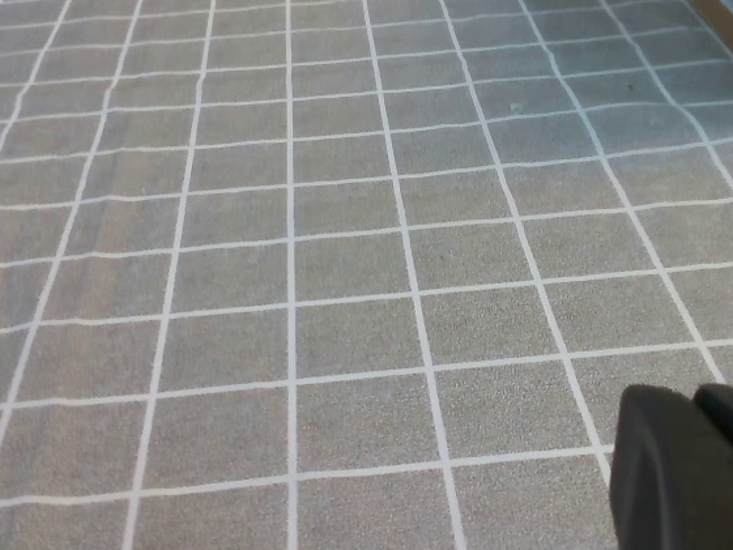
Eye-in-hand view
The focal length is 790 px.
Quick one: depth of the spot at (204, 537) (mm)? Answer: 234 mm
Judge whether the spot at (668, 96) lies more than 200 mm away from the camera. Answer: yes
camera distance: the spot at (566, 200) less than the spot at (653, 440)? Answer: no
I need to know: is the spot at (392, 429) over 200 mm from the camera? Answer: yes
